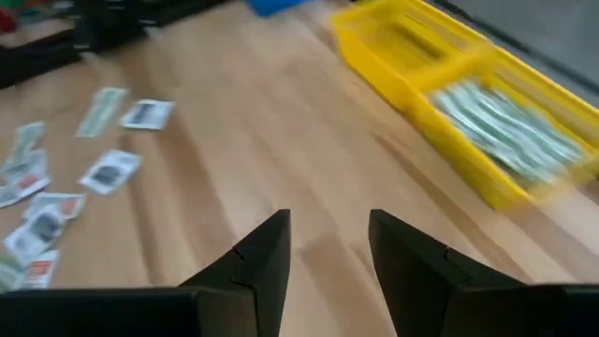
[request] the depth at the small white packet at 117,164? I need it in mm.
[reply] 355
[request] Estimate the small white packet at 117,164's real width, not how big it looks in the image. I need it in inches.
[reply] 2.2
